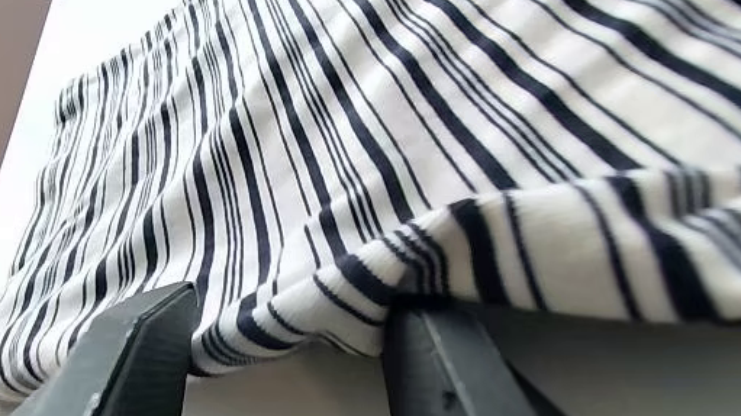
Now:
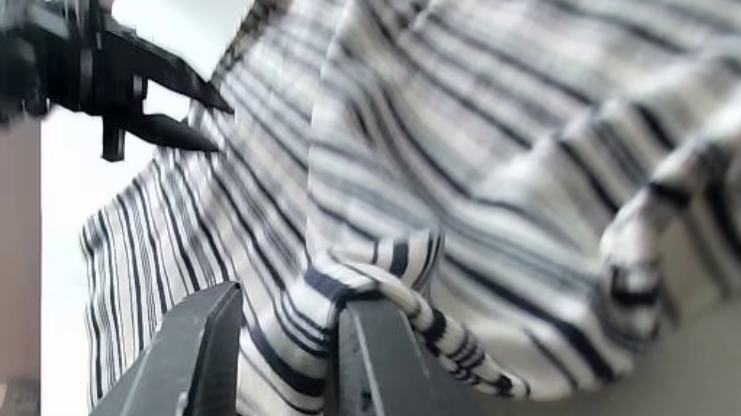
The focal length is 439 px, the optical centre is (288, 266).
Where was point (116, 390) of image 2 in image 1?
on the gripper
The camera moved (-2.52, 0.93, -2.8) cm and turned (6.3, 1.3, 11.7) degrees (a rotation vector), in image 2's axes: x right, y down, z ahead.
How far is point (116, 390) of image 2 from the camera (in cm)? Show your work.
Same point in image 1: it moves with the camera, so can't triangulate
Depth by eye ≈ 6.3 cm
